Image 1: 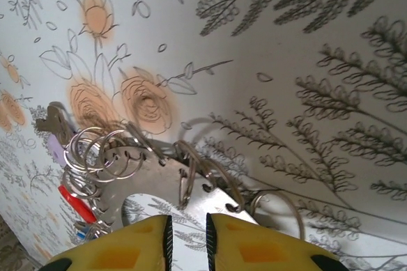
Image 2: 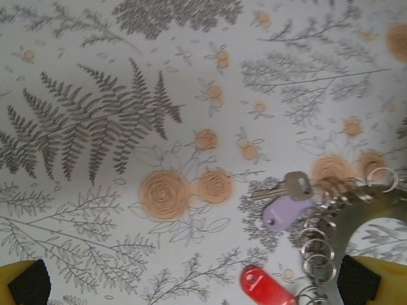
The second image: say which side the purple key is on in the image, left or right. right
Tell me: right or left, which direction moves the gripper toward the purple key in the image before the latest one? left
